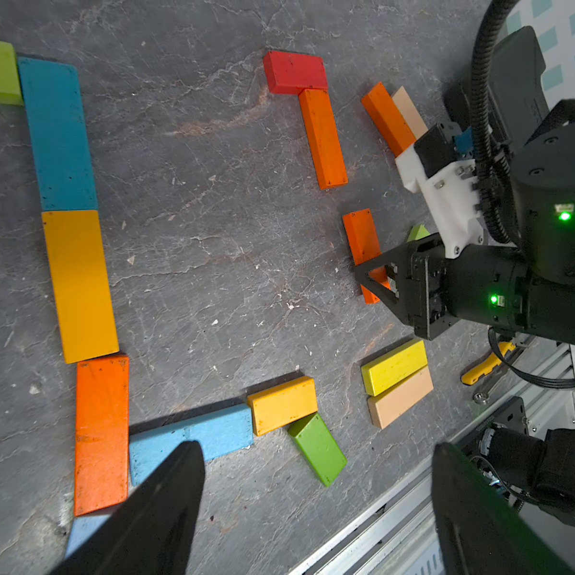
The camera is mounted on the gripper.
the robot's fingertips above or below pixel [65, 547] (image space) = Above.
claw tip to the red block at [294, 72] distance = 31.4 centimetres.
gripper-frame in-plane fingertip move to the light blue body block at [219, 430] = 7.3 centimetres left and 12.0 centimetres down.
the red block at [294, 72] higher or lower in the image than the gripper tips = Higher.
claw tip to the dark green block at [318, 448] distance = 21.7 centimetres.
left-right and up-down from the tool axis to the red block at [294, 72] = 1.8 centimetres left and 11.4 centimetres up.
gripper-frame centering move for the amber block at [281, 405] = 2.8 centimetres left and 12.6 centimetres down.
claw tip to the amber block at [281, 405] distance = 18.8 centimetres.
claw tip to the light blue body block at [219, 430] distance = 17.7 centimetres.
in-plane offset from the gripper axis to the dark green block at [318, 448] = 0.4 centimetres right and 17.2 centimetres down.
